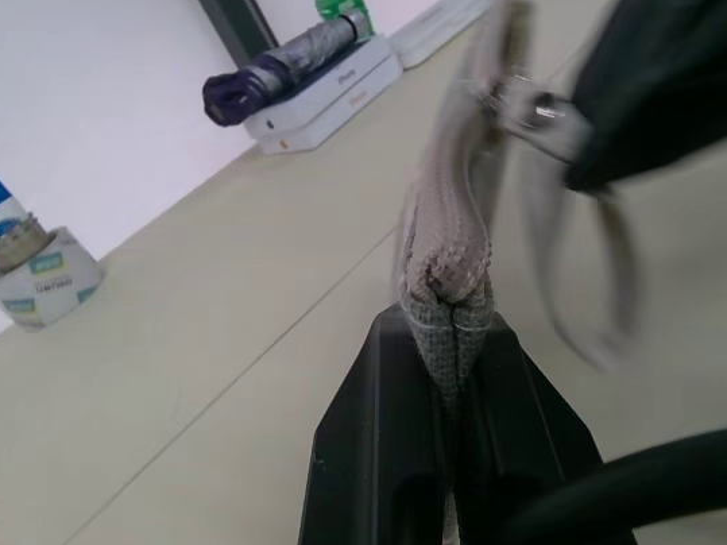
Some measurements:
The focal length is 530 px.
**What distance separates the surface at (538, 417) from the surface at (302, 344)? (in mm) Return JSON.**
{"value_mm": 238}

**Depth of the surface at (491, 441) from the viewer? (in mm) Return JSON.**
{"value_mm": 60}

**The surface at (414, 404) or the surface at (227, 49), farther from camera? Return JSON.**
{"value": "surface at (227, 49)"}

